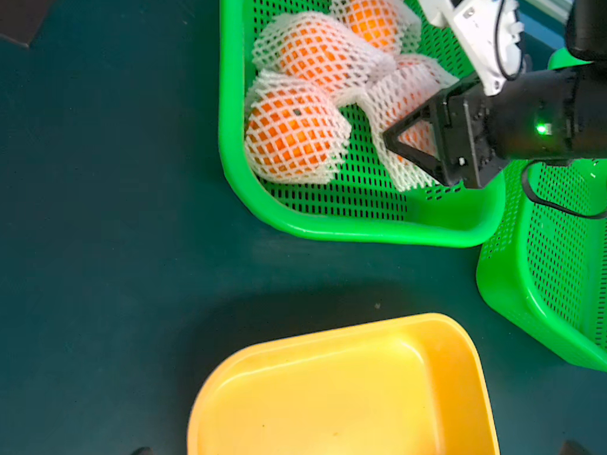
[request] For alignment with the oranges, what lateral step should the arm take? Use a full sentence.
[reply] Taken left-right from the claw, the oranges are located 5.4 centimeters left.
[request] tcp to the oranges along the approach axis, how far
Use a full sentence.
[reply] Moving straight along its axis, the tool tip reaches the level of the oranges after 24.0 centimeters.
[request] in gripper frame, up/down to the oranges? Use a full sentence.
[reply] The end-effector-frame vertical offset from the gripper line to the oranges comes out to 0.2 centimeters up.
